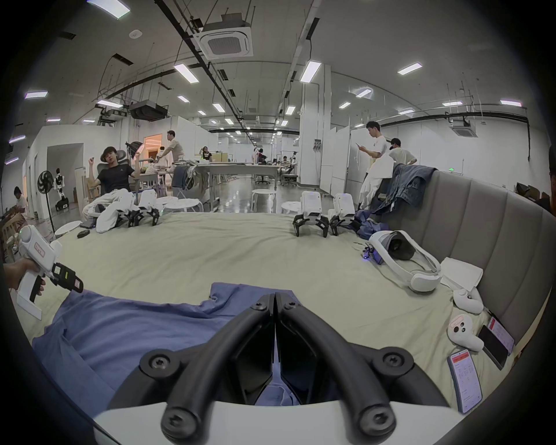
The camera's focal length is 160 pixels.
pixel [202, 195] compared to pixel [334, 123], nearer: Pixel [202, 195]
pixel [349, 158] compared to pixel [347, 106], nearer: Pixel [349, 158]
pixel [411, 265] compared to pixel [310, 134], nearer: Pixel [411, 265]
